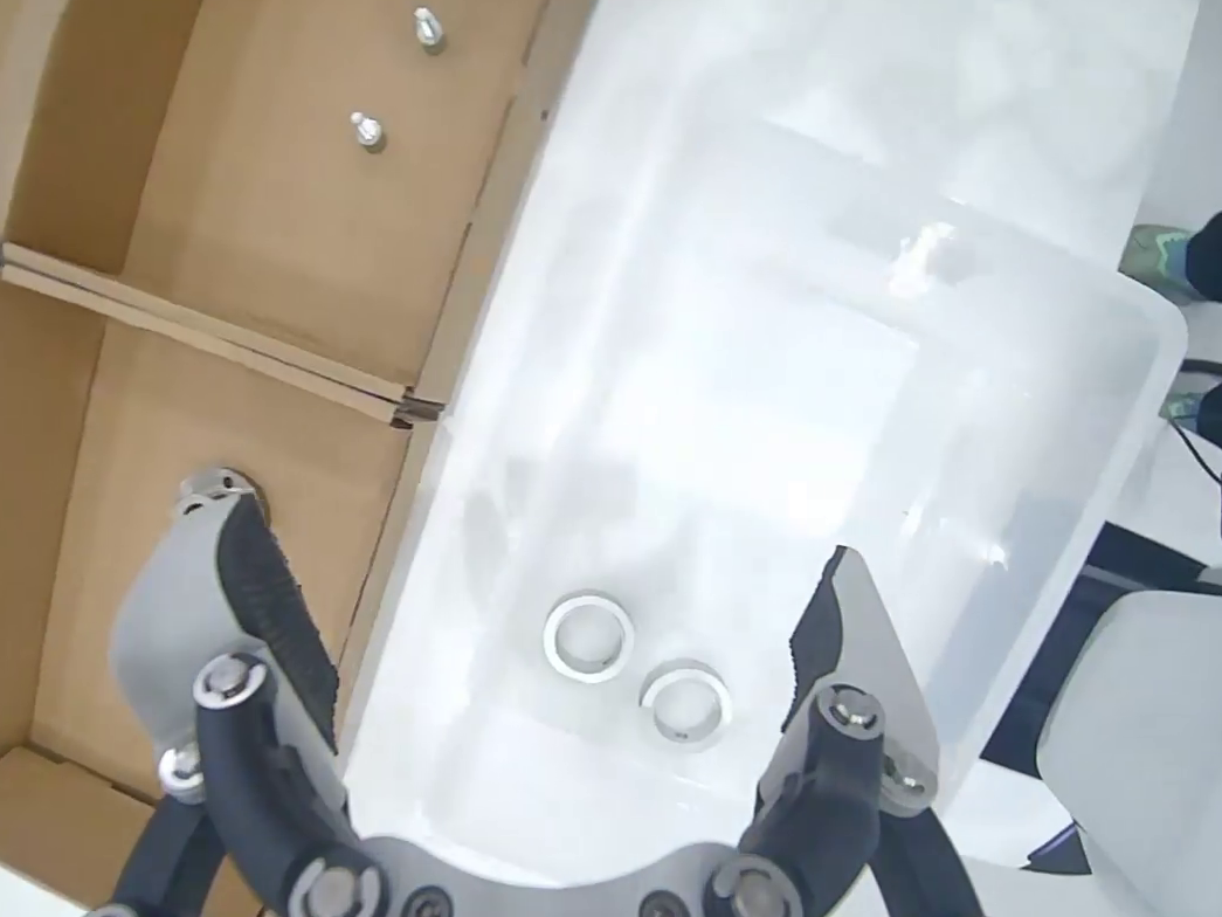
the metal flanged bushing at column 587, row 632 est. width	4.9 cm
